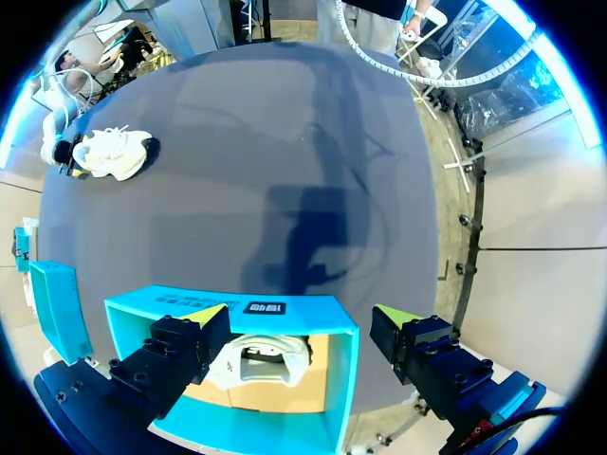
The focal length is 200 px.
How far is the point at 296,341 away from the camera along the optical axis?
250 mm

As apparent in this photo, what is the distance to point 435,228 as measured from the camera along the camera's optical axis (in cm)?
35.6

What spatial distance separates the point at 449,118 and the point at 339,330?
2.05m

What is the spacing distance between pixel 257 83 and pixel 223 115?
4.36 inches

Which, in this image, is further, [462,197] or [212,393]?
[462,197]

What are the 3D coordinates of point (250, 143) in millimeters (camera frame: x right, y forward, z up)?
(-98, 347, 168)

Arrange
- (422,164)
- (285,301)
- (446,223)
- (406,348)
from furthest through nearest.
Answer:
(446,223) → (422,164) → (285,301) → (406,348)

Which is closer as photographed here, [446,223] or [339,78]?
[339,78]

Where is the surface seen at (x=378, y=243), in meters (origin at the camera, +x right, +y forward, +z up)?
(0.140, 0.347, -0.020)

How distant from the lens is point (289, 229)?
34.1 cm

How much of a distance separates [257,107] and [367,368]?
589mm

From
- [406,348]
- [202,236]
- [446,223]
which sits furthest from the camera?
[446,223]

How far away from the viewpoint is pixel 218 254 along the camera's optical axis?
1.091 ft

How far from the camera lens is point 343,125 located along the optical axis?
0.36 m

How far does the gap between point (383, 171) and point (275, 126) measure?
8.97 inches

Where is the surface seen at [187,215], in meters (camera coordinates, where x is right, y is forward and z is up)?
(-0.216, 0.334, 0.031)

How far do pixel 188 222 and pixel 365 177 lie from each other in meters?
0.34

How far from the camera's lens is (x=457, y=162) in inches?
47.22

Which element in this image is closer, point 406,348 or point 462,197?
point 406,348

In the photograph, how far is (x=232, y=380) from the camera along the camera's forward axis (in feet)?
0.69

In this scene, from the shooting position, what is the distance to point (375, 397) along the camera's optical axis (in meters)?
0.33

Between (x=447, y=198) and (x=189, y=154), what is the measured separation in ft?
5.11

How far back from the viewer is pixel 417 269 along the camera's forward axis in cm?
34.8
